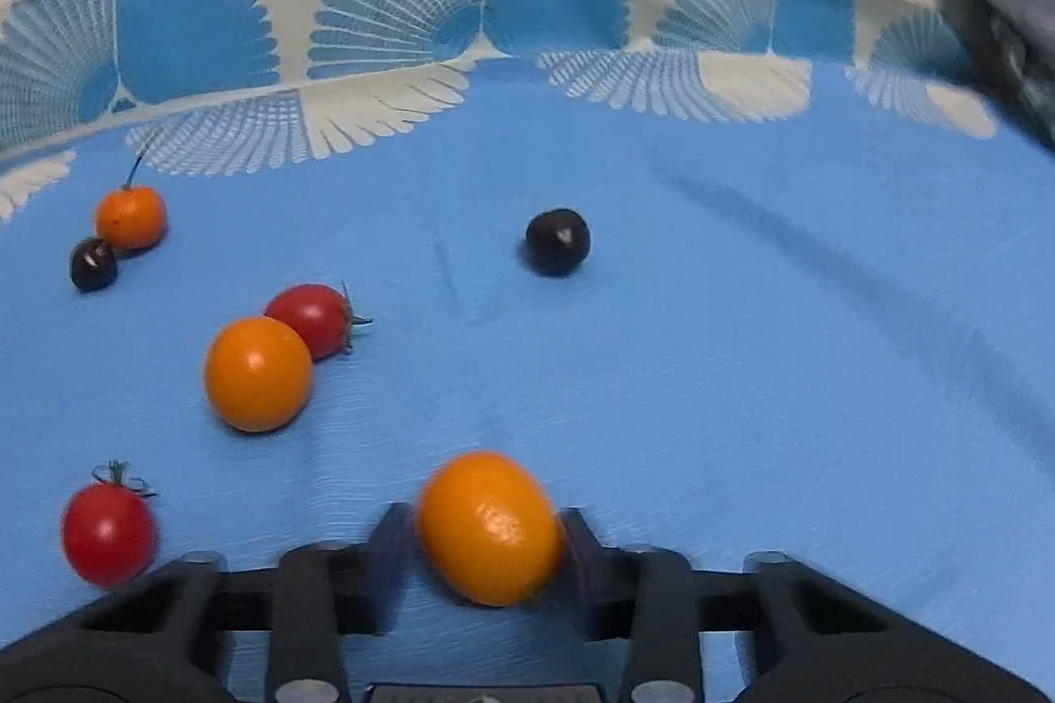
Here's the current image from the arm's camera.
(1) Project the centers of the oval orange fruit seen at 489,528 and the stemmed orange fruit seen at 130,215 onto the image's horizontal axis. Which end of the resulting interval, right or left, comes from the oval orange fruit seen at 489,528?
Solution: Right.
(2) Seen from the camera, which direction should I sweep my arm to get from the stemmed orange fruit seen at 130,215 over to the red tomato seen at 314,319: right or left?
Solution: Right.
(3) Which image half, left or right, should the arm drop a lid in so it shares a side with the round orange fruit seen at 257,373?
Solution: Left.
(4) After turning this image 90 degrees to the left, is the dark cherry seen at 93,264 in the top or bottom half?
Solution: Bottom.
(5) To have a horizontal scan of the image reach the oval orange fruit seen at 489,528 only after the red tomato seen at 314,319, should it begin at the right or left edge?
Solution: Left.
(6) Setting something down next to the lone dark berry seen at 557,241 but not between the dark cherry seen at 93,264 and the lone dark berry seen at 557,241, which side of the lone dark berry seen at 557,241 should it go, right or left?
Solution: Right.
